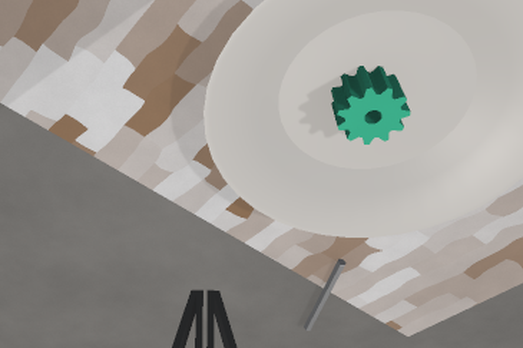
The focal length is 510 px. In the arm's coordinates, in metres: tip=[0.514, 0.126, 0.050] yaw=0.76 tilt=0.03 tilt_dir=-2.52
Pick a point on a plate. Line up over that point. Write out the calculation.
Plate: at (449, 59)
Going straight down, the gripper lands at: (218, 30)
Error right in the image ≈ 0.109 m
Error up in the image ≈ -0.010 m
Image right, in the arm's axes = (cos(yaw), sin(yaw)) = (cos(0.76), sin(0.76)) = (0.725, 0.689)
Image up, in the arm's axes = (-sin(yaw), cos(yaw)) = (-0.689, 0.725)
Move = error right · image right + error up · image up = 0.109 · (0.725, 0.689) + (-0.010) · (-0.689, 0.725) = (0.086, 0.068) m
Target = tip + move = (0.514, 0.126) + (0.086, 0.068) = (0.600, 0.194) m
Length of the move = √(0.086² + 0.068²) = 0.110 m
Lined up to begin with (within 0.02 m)? 0.110 ≥ 0.02, so no
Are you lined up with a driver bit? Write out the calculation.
Driver bit: at (324, 294)
Going straight down, the gripper lands at: (218, 30)
Error right in the image ≈ 0.079 m
Error up in the image ≈ -0.200 m
Image right, in the arm's axes = (cos(yaw), sin(yaw)) = (cos(0.76), sin(0.76)) = (0.725, 0.689)
Image up, in the arm's axes = (-sin(yaw), cos(yaw)) = (-0.689, 0.725)
Move = error right · image right + error up · image up = 0.079 · (0.725, 0.689) + (-0.200) · (-0.689, 0.725) = (0.195, -0.091) m
Target = tip + move = (0.514, 0.126) + (0.195, -0.091) = (0.709, 0.035) m
Length of the move = √(0.195² + (-0.091)²) = 0.215 m
Lined up (within 0.02 m)? 0.215 ≥ 0.02, so no
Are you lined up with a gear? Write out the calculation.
Gear: at (367, 98)
Going straight down, the gripper lands at: (218, 30)
Error right in the image ≈ 0.069 m
Error up in the image ≈ -0.020 m
Image right, in the arm's axes = (cos(yaw), sin(yaw)) = (cos(0.76), sin(0.76)) = (0.725, 0.689)
Image up, in the arm's axes = (-sin(yaw), cos(yaw)) = (-0.689, 0.725)
Move = error right · image right + error up · image up = 0.069 · (0.725, 0.689) + (-0.020) · (-0.689, 0.725) = (0.064, 0.033) m
Target = tip + move = (0.514, 0.126) + (0.064, 0.033) = (0.578, 0.159) m
Length of the move = √(0.064² + 0.033²) = 0.072 m
Lined up (within 0.02 m)? 0.072 ≥ 0.02, so no
